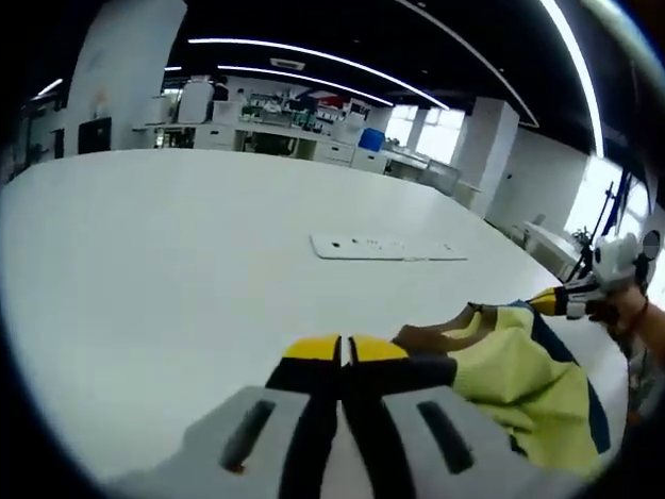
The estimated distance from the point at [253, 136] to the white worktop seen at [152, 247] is 2.9 m.
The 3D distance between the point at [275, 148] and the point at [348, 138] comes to 1.2 m.
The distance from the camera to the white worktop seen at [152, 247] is 0.2 m.
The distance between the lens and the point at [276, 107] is 5.0 m.
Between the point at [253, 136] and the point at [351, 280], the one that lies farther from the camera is the point at [253, 136].
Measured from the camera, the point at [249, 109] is 4.1 m away.
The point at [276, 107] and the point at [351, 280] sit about 6.3 m from each other.
